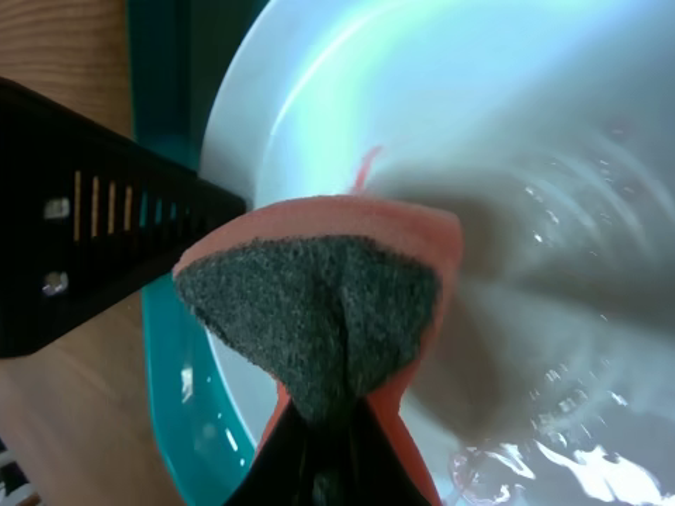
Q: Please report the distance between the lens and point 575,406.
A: 0.117 m
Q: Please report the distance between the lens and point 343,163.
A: 0.145 m
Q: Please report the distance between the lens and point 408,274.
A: 0.086 m
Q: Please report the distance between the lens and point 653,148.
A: 0.097 m
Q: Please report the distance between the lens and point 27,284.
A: 0.111 m
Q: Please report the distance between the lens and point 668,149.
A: 0.096 m
